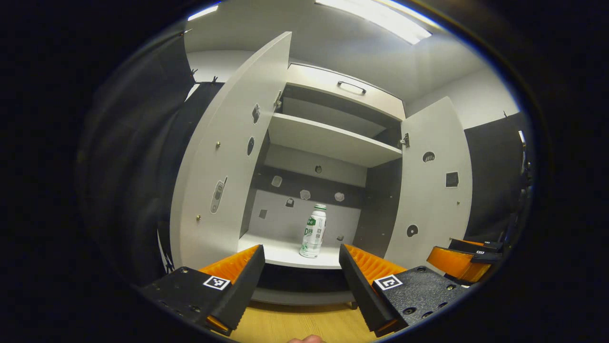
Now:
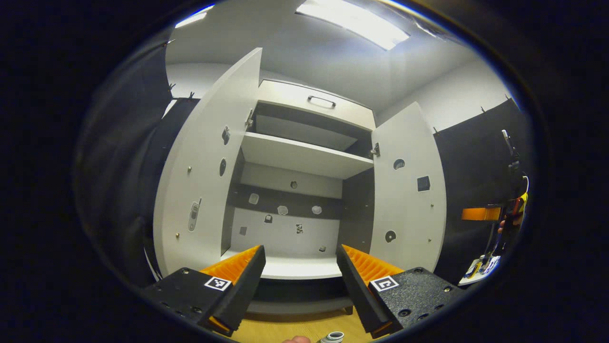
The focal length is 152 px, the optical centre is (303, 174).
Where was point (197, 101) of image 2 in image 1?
[221, 84]
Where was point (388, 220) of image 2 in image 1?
[412, 214]
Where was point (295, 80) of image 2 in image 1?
[324, 66]
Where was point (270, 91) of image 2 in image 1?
[299, 74]
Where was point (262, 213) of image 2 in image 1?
[284, 196]
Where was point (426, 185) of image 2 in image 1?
[454, 181]
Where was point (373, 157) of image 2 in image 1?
[402, 147]
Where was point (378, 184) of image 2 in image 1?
[405, 176]
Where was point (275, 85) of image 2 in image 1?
[304, 69]
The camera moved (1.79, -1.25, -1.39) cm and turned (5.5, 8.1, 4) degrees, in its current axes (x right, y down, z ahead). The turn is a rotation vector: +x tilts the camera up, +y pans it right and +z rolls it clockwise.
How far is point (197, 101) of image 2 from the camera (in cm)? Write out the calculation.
Same point in image 1: (221, 84)
Lens distortion: too large to triangulate
Estimated depth ≈ 78.9 cm
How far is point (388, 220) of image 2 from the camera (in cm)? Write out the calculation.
Same point in image 1: (412, 214)
Lens distortion: too large to triangulate
Estimated depth ≈ 38.7 cm
